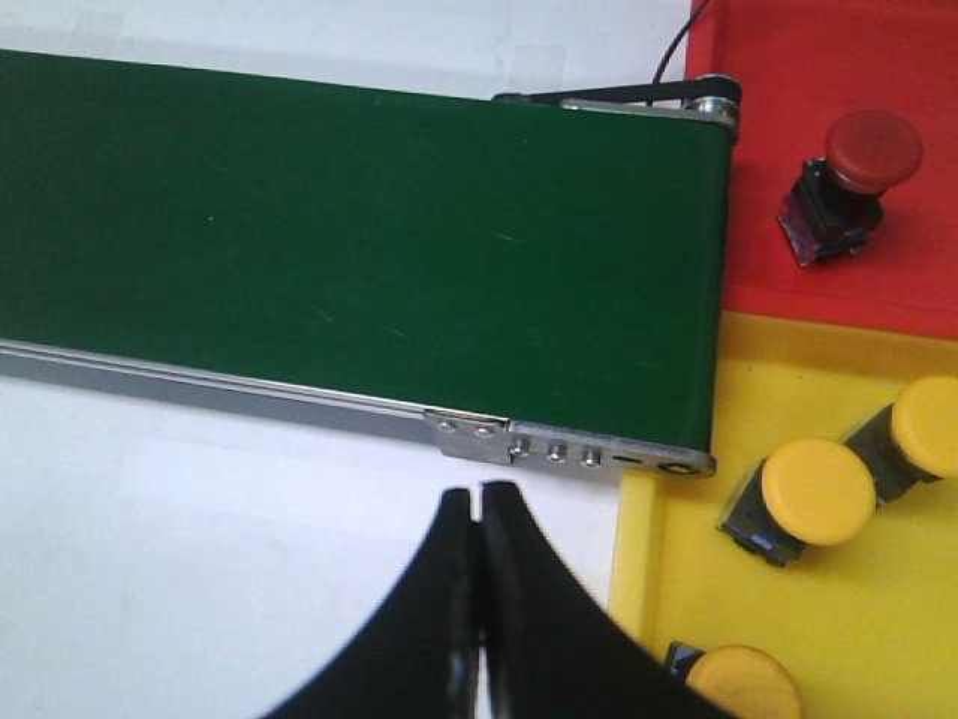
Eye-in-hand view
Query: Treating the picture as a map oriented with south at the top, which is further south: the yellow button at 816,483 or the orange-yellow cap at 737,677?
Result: The yellow button
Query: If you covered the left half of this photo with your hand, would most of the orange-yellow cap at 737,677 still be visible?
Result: Yes
